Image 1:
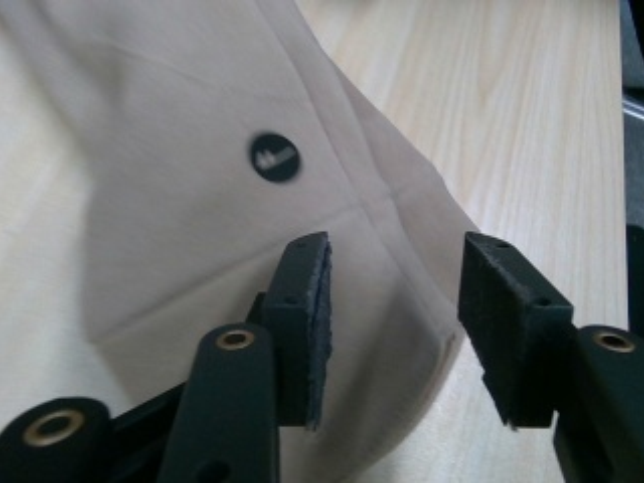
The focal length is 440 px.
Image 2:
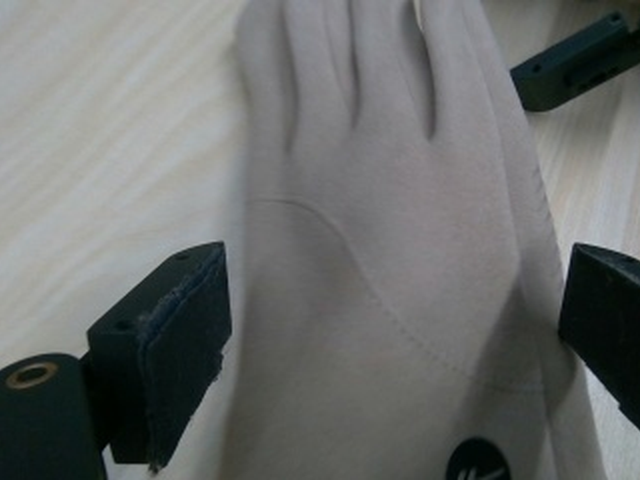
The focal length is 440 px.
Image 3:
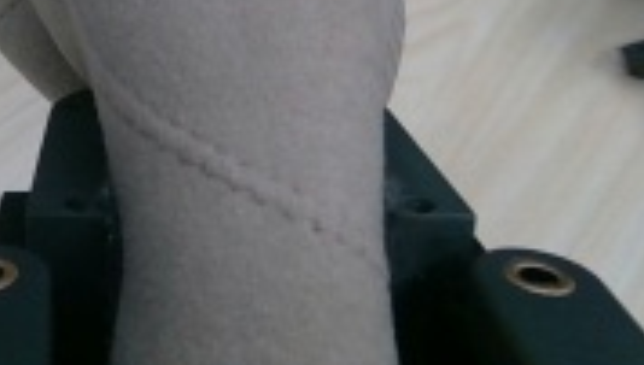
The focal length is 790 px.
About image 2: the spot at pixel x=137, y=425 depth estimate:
6.8 cm
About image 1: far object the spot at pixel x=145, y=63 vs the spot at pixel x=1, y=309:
the spot at pixel x=145, y=63
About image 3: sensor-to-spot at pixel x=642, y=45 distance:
45.2 cm
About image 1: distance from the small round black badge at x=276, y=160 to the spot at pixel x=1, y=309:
9.0 cm
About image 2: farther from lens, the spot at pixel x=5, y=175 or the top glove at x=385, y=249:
the spot at pixel x=5, y=175
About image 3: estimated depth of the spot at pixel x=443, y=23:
45.2 cm
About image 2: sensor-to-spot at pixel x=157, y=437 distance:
6.9 cm
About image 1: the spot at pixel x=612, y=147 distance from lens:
18.4 cm
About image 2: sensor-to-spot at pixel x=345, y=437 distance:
9.5 cm
